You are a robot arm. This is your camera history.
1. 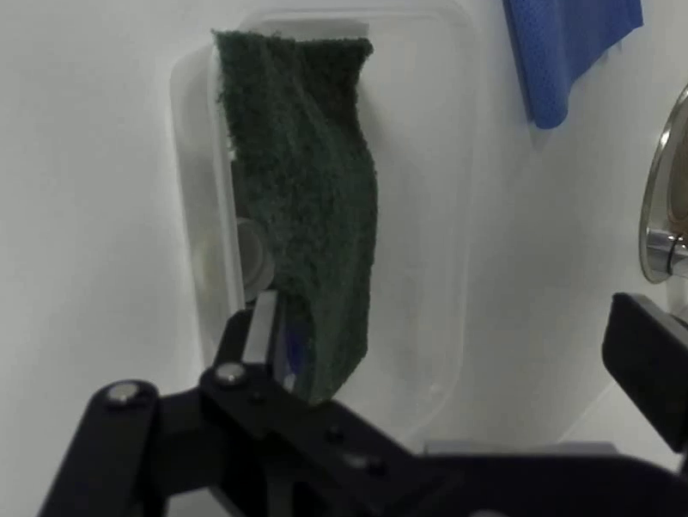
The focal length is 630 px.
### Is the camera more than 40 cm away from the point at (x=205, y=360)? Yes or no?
no

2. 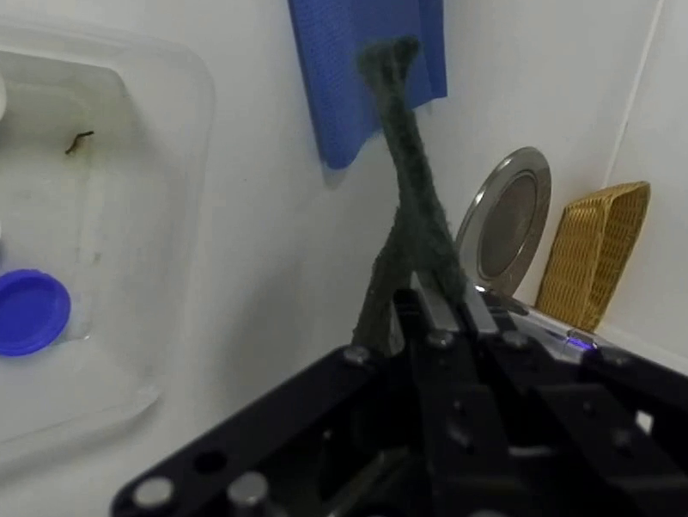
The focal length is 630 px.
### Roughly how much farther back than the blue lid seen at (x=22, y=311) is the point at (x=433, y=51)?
14.1 cm

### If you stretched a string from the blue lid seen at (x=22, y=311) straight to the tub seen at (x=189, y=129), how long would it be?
11.9 cm

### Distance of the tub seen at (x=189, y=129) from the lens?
32.1 cm

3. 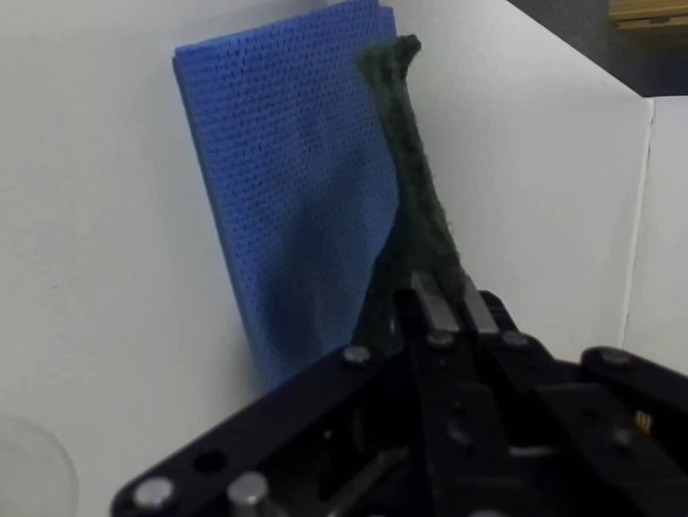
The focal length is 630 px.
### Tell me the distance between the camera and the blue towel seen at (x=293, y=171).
26.2 cm

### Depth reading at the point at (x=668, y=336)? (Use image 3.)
70.6 cm

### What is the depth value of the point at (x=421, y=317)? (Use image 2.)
14.8 cm

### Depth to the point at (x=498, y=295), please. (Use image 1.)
38.5 cm

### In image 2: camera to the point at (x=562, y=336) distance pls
58.1 cm

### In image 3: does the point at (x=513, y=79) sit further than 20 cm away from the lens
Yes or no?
yes

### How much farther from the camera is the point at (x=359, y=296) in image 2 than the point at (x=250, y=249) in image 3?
24.1 cm

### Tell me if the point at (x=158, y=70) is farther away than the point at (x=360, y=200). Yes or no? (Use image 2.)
no

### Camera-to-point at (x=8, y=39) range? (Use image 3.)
17.8 cm

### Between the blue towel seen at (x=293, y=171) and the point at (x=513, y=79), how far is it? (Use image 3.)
22.3 cm

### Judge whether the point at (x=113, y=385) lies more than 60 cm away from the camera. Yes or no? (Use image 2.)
no

